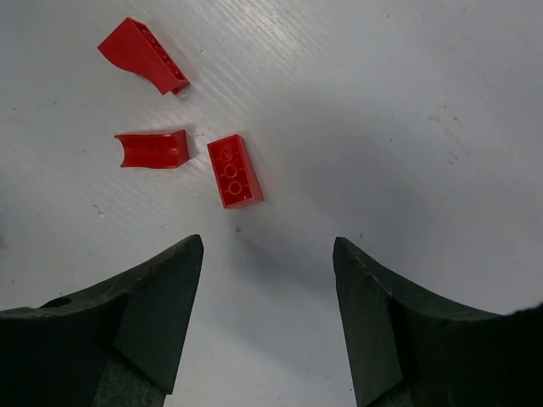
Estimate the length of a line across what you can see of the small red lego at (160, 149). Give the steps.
True span ~ 3.0 cm
Edge pixels: (125, 152), (187, 148)
Apparent span = sqrt((187 - 125)**2 + (152 - 148)**2) = 62 px
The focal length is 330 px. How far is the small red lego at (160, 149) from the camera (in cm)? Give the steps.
Distance = focal length * true span / apparent span = 330 * 3.0 / 62 = 16.0 cm
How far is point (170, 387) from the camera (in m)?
0.112
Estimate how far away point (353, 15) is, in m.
0.140
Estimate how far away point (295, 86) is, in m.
0.151
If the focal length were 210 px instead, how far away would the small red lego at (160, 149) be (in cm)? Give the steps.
Distance = focal length * true span / apparent span = 210 * 3.0 / 62 = 10.2 cm
